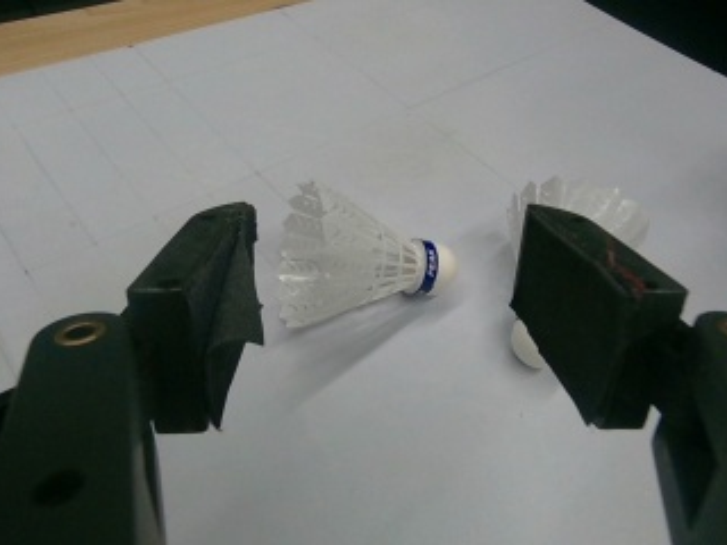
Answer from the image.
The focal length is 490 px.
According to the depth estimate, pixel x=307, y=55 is 353 mm from the camera.
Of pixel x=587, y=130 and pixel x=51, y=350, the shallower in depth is pixel x=51, y=350.
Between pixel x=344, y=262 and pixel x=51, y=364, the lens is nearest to pixel x=51, y=364.
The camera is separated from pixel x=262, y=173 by 272 mm.
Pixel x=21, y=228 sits 227 mm from the camera.
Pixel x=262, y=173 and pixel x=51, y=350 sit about 212 mm from each other.
